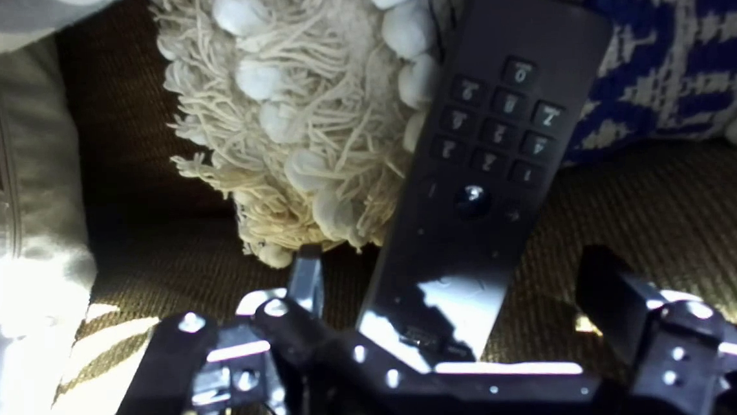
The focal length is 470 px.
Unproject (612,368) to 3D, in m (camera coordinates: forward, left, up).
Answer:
(0.154, -0.078, -0.052)

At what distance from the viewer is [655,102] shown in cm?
17.2

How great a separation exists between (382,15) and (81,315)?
19.0cm

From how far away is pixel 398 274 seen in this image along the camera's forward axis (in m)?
0.160

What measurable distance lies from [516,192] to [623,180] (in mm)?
76

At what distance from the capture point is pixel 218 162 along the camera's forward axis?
0.207 meters

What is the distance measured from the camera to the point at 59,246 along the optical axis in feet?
0.717

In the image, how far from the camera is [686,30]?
155 mm

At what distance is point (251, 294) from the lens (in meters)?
0.226

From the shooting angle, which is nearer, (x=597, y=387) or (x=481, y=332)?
(x=597, y=387)

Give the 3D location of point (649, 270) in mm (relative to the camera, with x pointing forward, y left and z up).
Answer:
(164, -96, -22)

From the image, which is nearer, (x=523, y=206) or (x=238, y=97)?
(x=523, y=206)

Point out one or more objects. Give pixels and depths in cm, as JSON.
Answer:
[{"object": "black remote controller", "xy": [478, 189], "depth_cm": 14.9}, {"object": "fringed pillow", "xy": [303, 105], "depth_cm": 17.1}]

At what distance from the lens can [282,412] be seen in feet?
0.363

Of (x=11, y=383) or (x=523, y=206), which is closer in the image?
(x=523, y=206)

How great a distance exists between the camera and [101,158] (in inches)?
12.43

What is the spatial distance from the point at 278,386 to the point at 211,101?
0.119 meters

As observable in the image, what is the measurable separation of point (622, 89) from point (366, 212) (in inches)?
4.05
